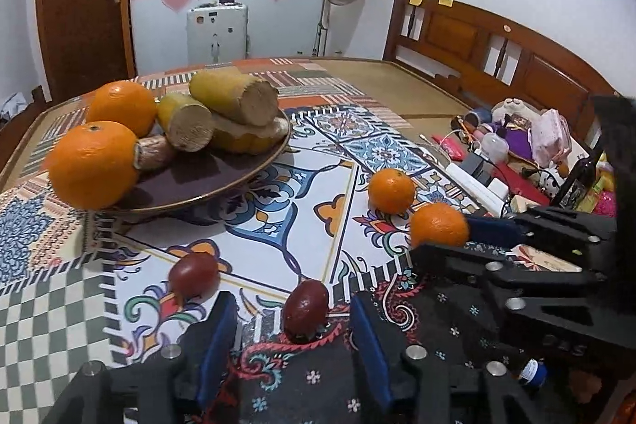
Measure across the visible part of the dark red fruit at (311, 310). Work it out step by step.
Actual span ≈ 2.0 cm
Edge pixels: (283, 310), (328, 310)
Span in the image = 328 - 283 = 45 px
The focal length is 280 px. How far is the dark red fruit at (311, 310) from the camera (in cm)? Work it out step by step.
Distance = focal length · actual span / span in the image = 280 · 2.0 / 45 = 12.4 cm
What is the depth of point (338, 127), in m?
0.286
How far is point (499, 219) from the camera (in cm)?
14.3
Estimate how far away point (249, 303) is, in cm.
13.8
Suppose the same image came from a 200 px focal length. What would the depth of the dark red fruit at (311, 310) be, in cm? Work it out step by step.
Distance = focal length · actual span / span in the image = 200 · 2.0 / 45 = 8.9 cm
